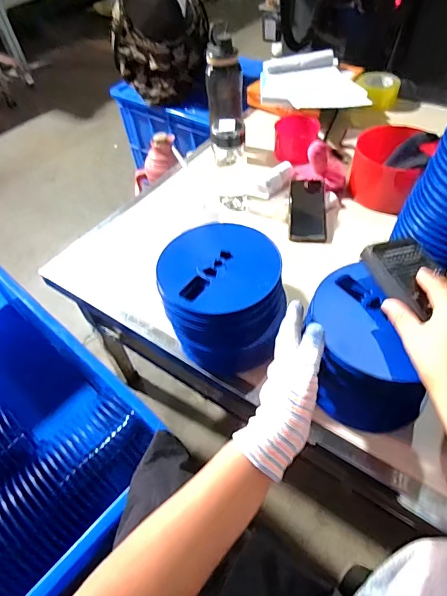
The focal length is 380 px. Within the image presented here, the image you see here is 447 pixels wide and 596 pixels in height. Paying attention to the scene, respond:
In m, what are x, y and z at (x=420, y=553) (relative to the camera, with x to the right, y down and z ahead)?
(0.245, 0.316, 0.477)

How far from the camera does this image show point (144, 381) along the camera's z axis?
1.090 meters

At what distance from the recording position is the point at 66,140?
174.5 centimetres

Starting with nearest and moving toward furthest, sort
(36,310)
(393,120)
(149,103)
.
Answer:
(36,310) < (393,120) < (149,103)

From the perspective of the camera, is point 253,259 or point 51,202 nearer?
point 253,259

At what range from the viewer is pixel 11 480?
24.13 inches

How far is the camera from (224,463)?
1.165 ft

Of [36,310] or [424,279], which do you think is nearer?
[424,279]

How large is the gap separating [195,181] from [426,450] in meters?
0.671

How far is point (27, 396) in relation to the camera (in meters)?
0.892

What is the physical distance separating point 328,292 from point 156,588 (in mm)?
354

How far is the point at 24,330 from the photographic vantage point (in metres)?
0.891

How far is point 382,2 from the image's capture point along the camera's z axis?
1.347 meters

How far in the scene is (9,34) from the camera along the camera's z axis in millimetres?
2021

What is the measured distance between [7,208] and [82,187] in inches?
12.43

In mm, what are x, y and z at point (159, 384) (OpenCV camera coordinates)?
(-183, 247, 1091)

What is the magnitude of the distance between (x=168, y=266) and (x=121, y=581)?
1.162 feet

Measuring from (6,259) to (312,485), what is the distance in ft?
4.266

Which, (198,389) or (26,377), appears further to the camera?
(26,377)

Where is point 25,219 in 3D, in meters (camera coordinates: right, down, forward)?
(-0.792, -0.315, 1.538)

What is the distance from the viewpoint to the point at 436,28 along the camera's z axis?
151.6cm

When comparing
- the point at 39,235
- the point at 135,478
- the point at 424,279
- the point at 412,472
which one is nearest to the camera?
the point at 424,279

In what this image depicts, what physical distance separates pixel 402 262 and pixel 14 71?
8.164ft
